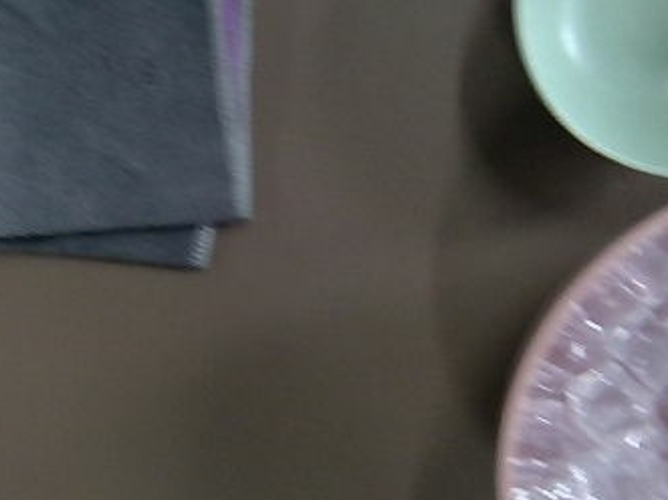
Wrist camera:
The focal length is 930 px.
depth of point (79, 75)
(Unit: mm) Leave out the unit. 370
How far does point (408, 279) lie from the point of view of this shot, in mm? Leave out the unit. 383
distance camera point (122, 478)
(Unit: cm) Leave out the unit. 38
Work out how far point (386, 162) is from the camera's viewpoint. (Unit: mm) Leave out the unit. 382
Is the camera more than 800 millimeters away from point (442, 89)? no
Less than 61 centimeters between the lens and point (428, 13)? yes
